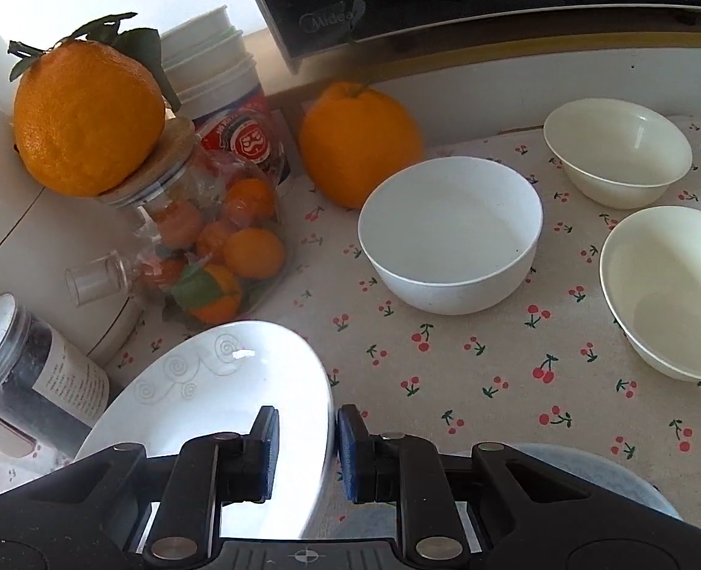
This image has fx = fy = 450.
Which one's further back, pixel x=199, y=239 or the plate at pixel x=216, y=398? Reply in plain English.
Of the two, pixel x=199, y=239 and the plate at pixel x=216, y=398, the farther is pixel x=199, y=239.
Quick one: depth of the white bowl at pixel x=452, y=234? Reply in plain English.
The camera sees the white bowl at pixel x=452, y=234 at a depth of 30.7 cm.
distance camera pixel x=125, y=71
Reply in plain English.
Pixel x=125, y=71 appears at a camera distance of 21.4 cm.
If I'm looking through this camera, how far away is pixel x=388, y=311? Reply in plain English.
The depth at pixel x=388, y=311 is 28.7 cm.
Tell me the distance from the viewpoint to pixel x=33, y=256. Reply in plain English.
The distance from the camera to pixel x=33, y=256 is 25.2 cm.
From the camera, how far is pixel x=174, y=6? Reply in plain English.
Pixel x=174, y=6 has a depth from the camera of 44.6 cm.
